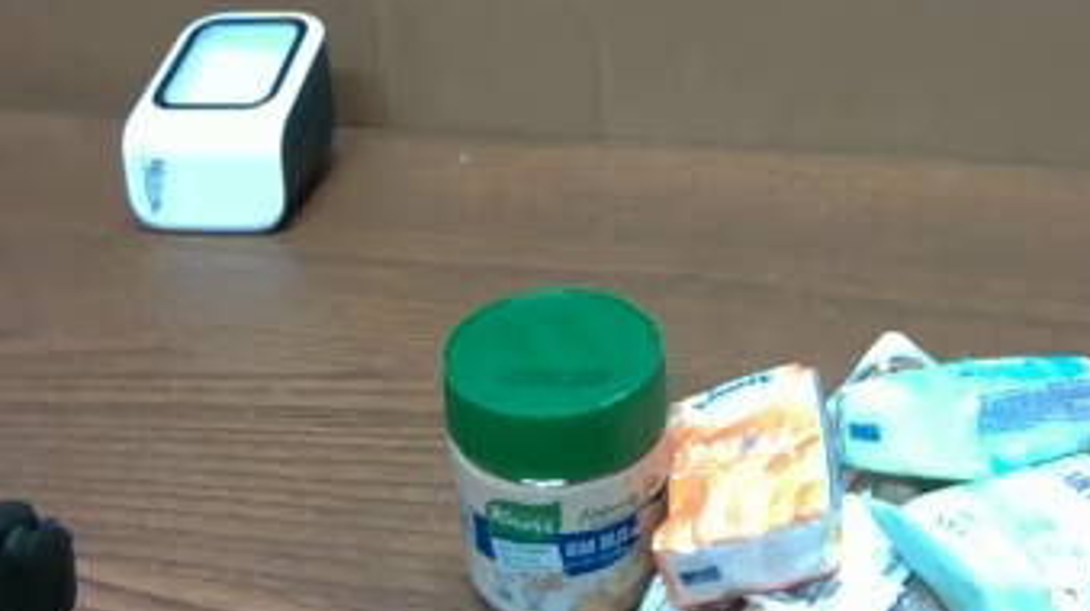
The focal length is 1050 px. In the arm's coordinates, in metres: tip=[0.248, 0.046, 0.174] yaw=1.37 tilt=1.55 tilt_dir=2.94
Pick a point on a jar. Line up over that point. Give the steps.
Jar: pixel (554, 358)
Where the gripper would land: below the image
Gap right in the image ≈ -0.021 m
Gap up in the image ≈ 0.177 m
Image right, in the arm's axes = (cos(yaw), sin(yaw)) = (cos(1.37), sin(1.37)) = (0.199, 0.980)
Image up, in the arm's axes = (-sin(yaw), cos(yaw)) = (-0.980, 0.199)
Move = gap right × image right + gap up × image up = -0.021 × (0.199, 0.980) + 0.177 × (-0.980, 0.199) = (-0.178, 0.015) m
Goal = tip + move = (0.248, 0.046) + (-0.178, 0.015) = (0.070, 0.061) m
Distance to move = √((-0.178)² + 0.015²) = 0.179 m
Already lined up (within 0.02 m)? 0.179 ≥ 0.02, so no
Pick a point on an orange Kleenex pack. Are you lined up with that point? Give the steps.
Orange Kleenex pack: pixel (753, 509)
Where the gripper would land: below the image
Gap right in the image ≈ 0.034 m
Gap up in the image ≈ 0.150 m
Image right, in the arm's axes = (cos(yaw), sin(yaw)) = (cos(1.37), sin(1.37)) = (0.199, 0.980)
Image up, in the arm's axes = (-sin(yaw), cos(yaw)) = (-0.980, 0.199)
Move = gap right × image right + gap up × image up = 0.034 × (0.199, 0.980) + 0.150 × (-0.980, 0.199) = (-0.140, 0.063) m
Goal = tip + move = (0.248, 0.046) + (-0.140, 0.063) = (0.108, 0.109) m
Distance to move = √((-0.140)² + 0.063²) = 0.154 m
Lined up (within 0.02 m)? 0.154 ≥ 0.02, so no
